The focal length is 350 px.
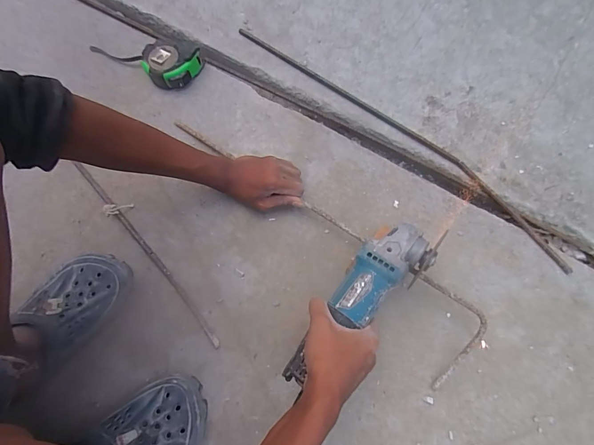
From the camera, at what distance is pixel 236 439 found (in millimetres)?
480

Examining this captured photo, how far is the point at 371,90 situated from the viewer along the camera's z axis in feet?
2.059

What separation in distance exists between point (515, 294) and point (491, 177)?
192 millimetres

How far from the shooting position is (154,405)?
0.447 metres

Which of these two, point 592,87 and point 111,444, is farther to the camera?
point 592,87

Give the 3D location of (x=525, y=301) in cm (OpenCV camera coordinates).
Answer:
(34.4, 11.9, 53.0)

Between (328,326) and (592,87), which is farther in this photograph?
(592,87)

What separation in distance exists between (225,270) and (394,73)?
45.4 cm

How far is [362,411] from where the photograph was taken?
0.488 m

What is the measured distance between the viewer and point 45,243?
553mm

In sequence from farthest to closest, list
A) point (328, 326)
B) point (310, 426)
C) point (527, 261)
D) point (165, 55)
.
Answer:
point (165, 55) > point (527, 261) > point (328, 326) > point (310, 426)

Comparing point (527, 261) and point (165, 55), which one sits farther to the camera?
point (165, 55)

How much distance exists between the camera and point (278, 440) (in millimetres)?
338

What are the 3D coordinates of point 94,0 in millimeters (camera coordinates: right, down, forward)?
(-404, -443, 701)

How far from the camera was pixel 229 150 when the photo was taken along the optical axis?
59.4 cm

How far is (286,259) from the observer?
552mm

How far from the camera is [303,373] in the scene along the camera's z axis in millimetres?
411

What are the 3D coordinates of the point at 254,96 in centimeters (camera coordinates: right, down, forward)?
(-7.6, -22.7, 63.3)

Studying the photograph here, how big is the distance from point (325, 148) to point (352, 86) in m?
0.134

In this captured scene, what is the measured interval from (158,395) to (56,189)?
1.226 ft

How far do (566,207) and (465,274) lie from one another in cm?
20.9

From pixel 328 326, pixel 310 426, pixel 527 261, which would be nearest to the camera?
pixel 310 426

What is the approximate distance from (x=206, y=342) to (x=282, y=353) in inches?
4.39
